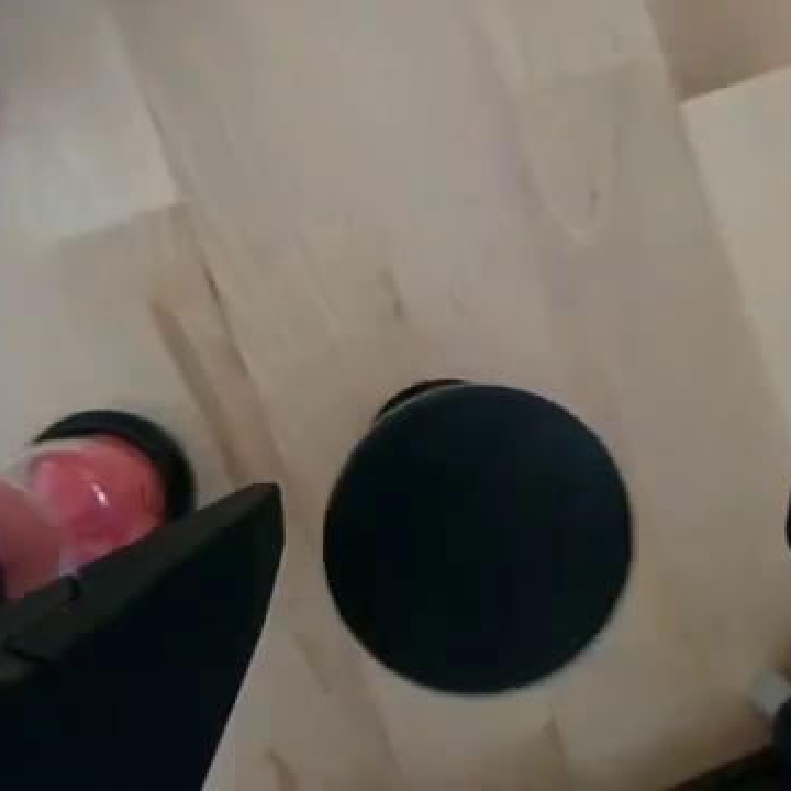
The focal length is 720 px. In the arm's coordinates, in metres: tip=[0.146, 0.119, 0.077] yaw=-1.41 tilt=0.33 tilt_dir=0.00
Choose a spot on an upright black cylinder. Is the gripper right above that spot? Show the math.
Upright black cylinder: at (480, 539)
Where the gripper would land: (546, 515)
Gap right in the image: about -0.010 m
Gap up in the image: about -0.001 m
Image right, in the arm's axes = (cos(yaw), sin(yaw)) = (cos(-1.41), sin(-1.41)) = (0.160, -0.987)
Image up, in the arm's axes = (-sin(yaw), cos(yaw)) = (0.987, 0.160)
Move = gap right * image right + gap up * image up = -0.010 * (0.160, -0.987) + (-0.001) * (0.987, 0.160) = (-0.003, 0.010) m
New position = tip + move = (0.146, 0.119) + (-0.003, 0.010) = (0.143, 0.129) m
Distance to move = sqrt((-0.003)^2 + 0.010^2) = 0.010 m
Lined up (within 0.02 m)? 0.010 < 0.02, so yes
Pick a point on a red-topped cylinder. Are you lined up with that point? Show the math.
Red-topped cylinder: at (86, 495)
Where the gripper would land: (546, 515)
Gap right in the image: about -0.093 m
Gap up in the image: about -0.006 m (measured in the arm's xy plane; from this camera angle, the point appears above the landing spot)
Image right, in the arm's axes = (cos(yaw), sin(yaw)) = (cos(-1.41), sin(-1.41)) = (0.160, -0.987)
Image up, in the arm's axes = (-sin(yaw), cos(yaw)) = (0.987, 0.160)
Move = gap right * image right + gap up * image up = -0.093 * (0.160, -0.987) + (-0.006) * (0.987, 0.160) = (-0.021, 0.091) m
New position = tip + move = (0.146, 0.119) + (-0.021, 0.091) = (0.125, 0.210) m
Distance to move = sqrt((-0.021)^2 + 0.091^2) = 0.093 m
Lined up (within 0.02 m)? 0.093 >= 0.02, so no
